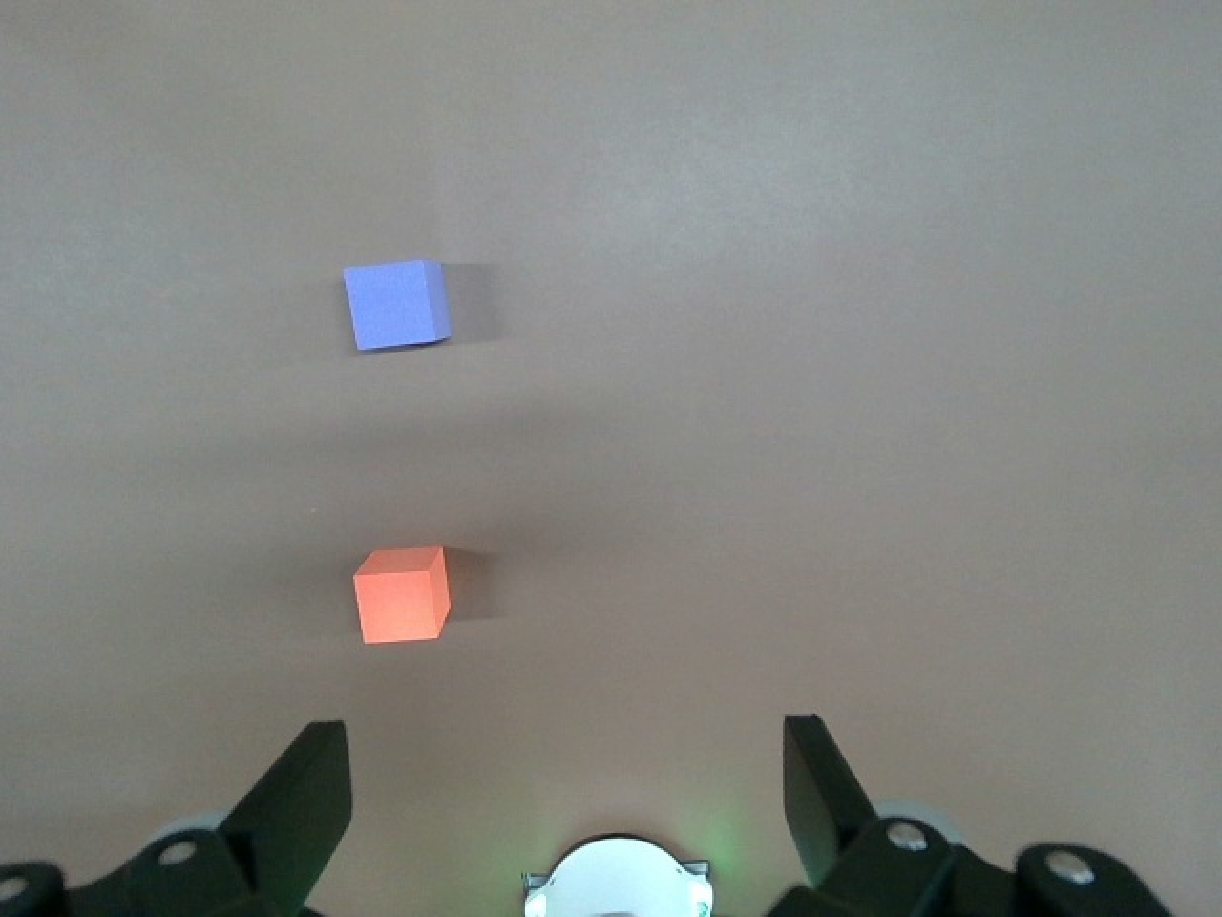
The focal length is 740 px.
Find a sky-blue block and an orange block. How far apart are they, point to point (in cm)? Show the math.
Sky-blue block: at (396, 300), depth ≈ 54.3 cm
Orange block: at (401, 583), depth ≈ 59.8 cm
Offset in the image plane ≈ 21.8 cm
Depth offset = 59.8 - 54.3 = 5.5 cm
Straight-line distance = √(offset in the image plane² + depth offset²) = √(21.8² + 5.5²) = 22.5 cm
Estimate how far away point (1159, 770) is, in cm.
71.8
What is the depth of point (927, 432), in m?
0.63
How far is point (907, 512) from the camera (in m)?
0.65
